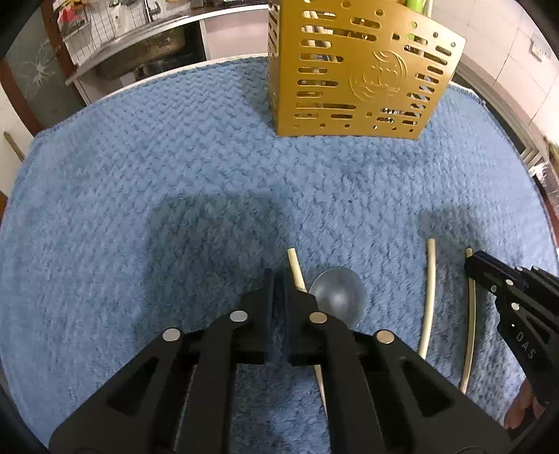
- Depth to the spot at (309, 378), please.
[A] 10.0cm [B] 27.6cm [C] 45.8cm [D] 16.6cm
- [A] 10.0cm
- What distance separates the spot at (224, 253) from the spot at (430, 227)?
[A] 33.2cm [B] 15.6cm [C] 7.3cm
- [B] 15.6cm
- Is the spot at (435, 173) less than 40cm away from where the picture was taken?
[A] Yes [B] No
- [A] Yes
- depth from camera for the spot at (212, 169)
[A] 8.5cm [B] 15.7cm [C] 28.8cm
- [B] 15.7cm
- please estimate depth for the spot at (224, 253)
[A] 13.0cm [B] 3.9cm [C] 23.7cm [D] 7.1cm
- [A] 13.0cm
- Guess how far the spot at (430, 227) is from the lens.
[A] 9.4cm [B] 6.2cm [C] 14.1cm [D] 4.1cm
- [C] 14.1cm
